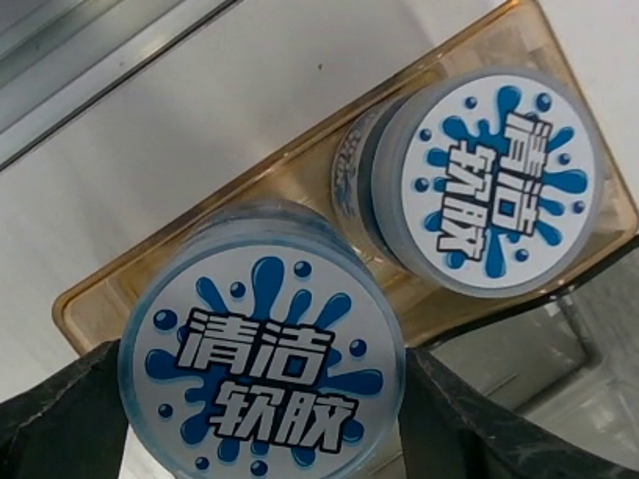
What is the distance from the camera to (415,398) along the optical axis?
124 millimetres

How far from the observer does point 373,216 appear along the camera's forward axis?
188 millimetres

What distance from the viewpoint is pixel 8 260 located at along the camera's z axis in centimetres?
21.7

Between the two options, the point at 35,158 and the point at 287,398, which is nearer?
the point at 287,398

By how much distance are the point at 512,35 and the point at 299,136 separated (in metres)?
0.085

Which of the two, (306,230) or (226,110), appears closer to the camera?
(306,230)

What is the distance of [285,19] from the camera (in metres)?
0.229

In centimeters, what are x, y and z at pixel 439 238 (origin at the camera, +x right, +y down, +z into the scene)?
(3.2, 0.0, 17.0)

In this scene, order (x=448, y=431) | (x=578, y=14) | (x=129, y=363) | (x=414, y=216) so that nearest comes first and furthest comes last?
(x=448, y=431), (x=129, y=363), (x=414, y=216), (x=578, y=14)

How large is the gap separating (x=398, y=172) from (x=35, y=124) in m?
0.141

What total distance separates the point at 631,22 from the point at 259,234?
0.208 m

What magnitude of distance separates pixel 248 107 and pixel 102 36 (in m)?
0.066

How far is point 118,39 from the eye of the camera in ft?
0.787

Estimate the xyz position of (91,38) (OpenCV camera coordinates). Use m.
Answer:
(-0.089, -0.078, 0.241)

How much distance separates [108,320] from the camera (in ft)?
0.538

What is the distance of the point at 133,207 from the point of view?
0.735 feet

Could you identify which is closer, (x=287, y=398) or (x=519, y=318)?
(x=287, y=398)

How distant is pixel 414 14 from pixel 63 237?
6.05 inches

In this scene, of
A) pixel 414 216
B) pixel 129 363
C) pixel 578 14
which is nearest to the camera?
pixel 129 363

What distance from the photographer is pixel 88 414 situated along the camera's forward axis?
0.368 ft

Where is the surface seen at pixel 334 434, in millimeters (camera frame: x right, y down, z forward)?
(3, 42, 129)

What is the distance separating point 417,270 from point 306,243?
0.061 m

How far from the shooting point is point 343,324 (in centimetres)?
12.7
